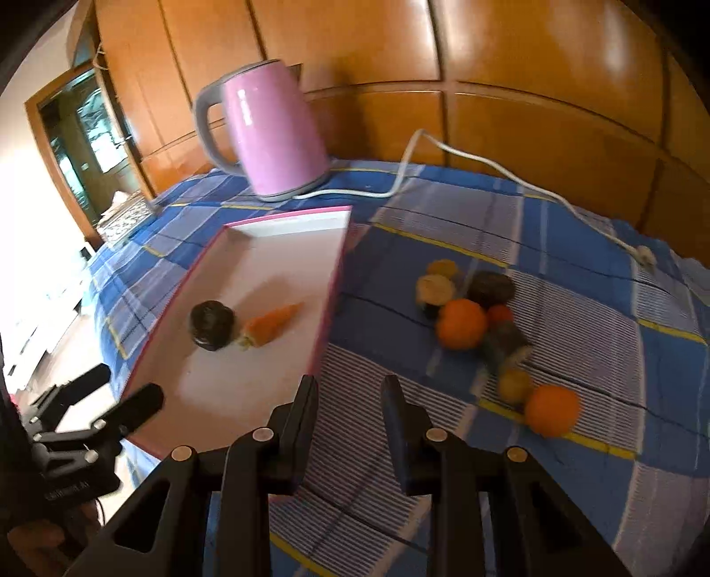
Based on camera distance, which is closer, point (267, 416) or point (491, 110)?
point (267, 416)

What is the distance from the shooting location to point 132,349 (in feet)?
0.856

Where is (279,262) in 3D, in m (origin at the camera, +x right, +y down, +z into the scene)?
(-0.079, -0.054, 0.301)

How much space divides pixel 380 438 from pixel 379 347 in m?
0.073

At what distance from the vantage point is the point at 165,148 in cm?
82.0

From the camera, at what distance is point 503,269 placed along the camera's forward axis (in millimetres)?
246

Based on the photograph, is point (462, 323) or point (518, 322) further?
point (518, 322)

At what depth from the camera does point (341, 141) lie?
48.9cm

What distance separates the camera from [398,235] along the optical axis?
30.0 centimetres

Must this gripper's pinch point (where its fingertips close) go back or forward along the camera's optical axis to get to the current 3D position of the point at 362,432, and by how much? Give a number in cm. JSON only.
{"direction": "forward", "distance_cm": 4.2}

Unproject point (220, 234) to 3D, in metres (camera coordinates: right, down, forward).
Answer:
(-0.175, -0.104, 0.335)

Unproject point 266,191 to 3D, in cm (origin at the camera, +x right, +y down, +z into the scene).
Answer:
(-13.7, -19.6, 40.9)

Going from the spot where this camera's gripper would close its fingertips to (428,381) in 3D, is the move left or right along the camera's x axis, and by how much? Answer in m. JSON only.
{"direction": "right", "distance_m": 0.057}

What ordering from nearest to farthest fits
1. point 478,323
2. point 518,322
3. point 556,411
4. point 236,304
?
point 556,411, point 478,323, point 518,322, point 236,304

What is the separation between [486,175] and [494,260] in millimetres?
202

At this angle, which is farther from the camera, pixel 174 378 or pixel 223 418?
pixel 174 378

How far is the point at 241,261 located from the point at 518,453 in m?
0.334

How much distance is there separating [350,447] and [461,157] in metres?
0.454

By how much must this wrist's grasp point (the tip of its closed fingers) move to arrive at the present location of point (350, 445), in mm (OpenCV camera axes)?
(0, 53, 36)

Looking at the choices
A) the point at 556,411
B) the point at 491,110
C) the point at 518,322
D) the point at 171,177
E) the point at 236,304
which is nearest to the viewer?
the point at 556,411

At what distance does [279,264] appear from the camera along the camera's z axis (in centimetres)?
29.8

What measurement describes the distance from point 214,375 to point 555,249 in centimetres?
38.7

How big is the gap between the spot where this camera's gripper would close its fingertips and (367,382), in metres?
0.069

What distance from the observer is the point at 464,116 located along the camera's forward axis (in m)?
0.331

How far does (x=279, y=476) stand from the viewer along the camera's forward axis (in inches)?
2.49

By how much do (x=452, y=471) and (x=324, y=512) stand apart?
0.401ft

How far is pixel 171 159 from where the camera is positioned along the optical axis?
2.811 ft
